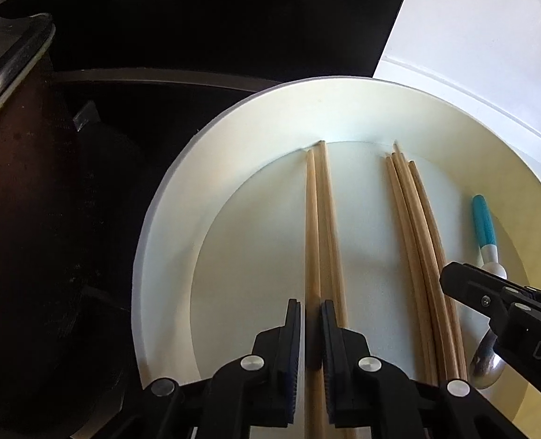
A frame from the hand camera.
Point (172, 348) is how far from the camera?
11.1 cm

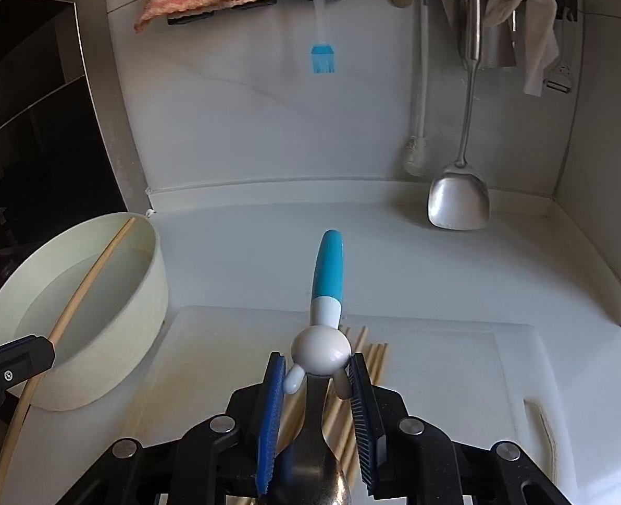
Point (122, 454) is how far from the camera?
5.7 cm

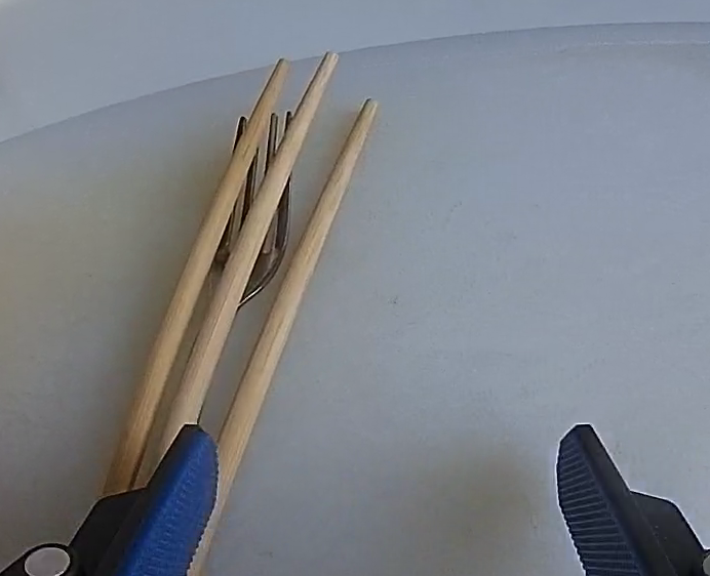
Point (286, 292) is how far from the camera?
16.5 cm

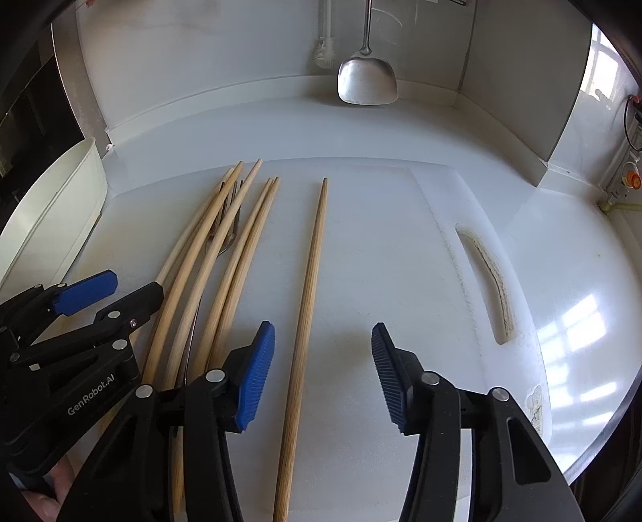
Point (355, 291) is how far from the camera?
14.4 cm

